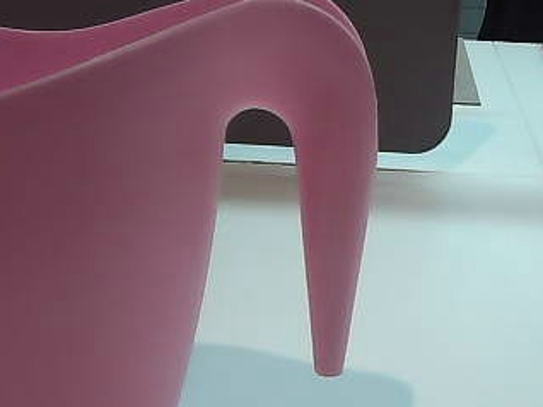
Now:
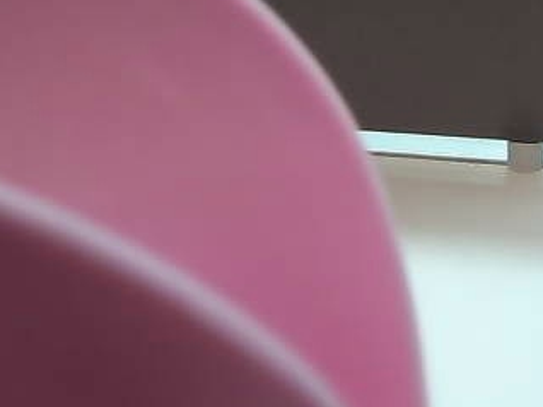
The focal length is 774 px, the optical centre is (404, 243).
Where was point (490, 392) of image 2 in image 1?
hidden
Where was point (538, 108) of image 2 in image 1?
hidden
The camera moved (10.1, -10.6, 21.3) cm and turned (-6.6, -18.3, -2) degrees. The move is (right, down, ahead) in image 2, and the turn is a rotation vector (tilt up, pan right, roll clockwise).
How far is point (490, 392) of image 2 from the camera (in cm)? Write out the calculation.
In image 1: hidden, so can't triangulate
Depth ≈ 32.4 cm
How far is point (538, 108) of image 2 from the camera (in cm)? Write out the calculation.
In image 1: hidden, so can't triangulate
Depth ≈ 47.0 cm
